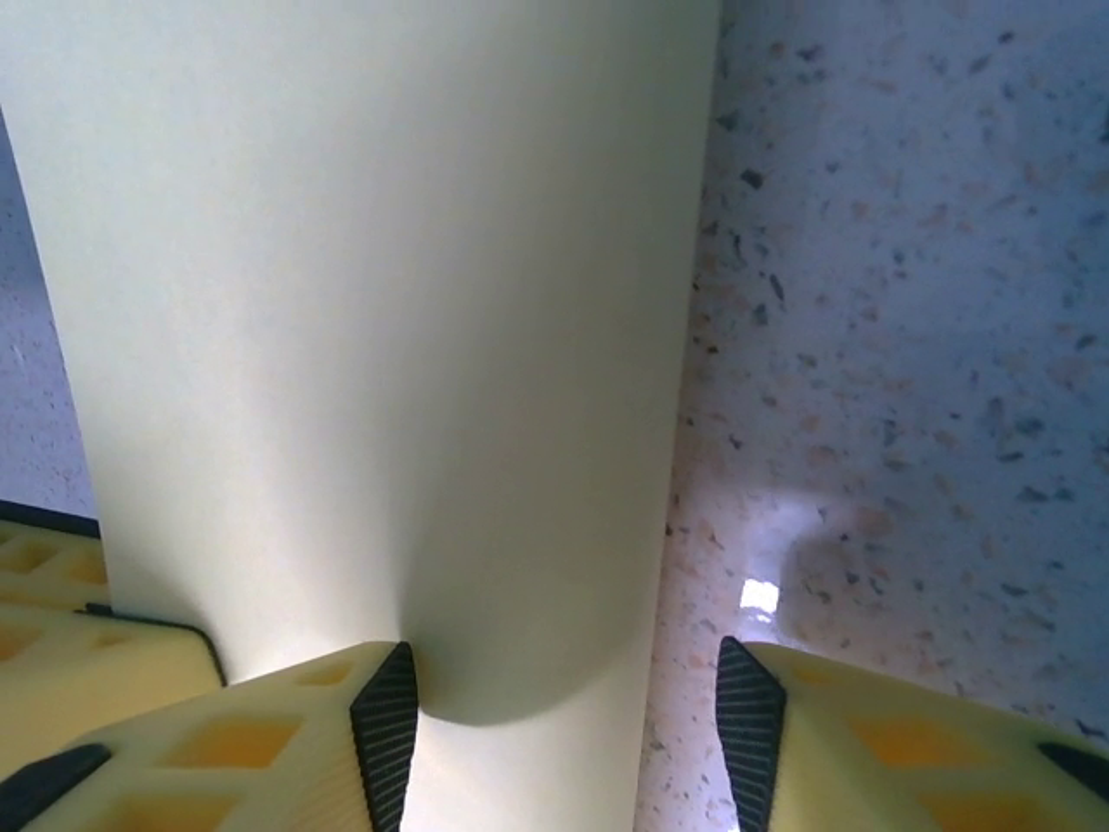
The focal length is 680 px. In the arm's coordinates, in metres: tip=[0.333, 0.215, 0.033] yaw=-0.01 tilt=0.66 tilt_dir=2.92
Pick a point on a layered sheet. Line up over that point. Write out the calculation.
Layered sheet: pixel (368, 247)
Going straight down, the gripper lands at: (590, 653)
Error right in the image: about -0.023 m
Error up in the image: about 0.057 m
Image right, in the arm's axes = (cos(yaw), sin(yaw)) = (cos(-0.01), sin(-0.01)) = (1.000, -0.010)
Image up, in the arm's axes = (-sin(yaw), cos(yaw)) = (0.010, 1.000)
Move = error right * image right + error up * image up = -0.023 * (1.000, -0.010) + 0.057 * (0.010, 1.000) = (-0.022, 0.057) m
Target = tip + move = (0.333, 0.215) + (-0.022, 0.057) = (0.311, 0.272) m
Length of the move = sqrt((-0.022)^2 + 0.057^2) = 0.061 m
Lined up already (within 0.02 m)? 0.061 >= 0.02, so no
